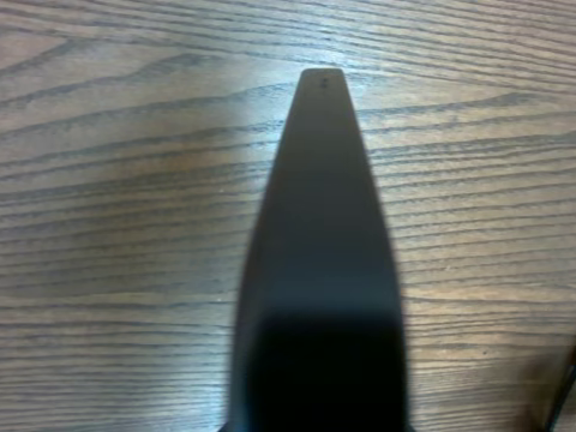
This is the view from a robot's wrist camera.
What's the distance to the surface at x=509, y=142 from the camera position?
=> 22.0 cm, roughly.
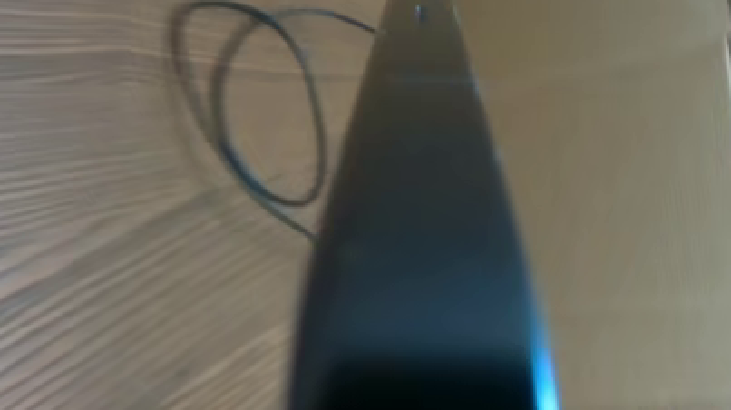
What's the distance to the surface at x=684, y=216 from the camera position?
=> 85.8 cm, roughly.
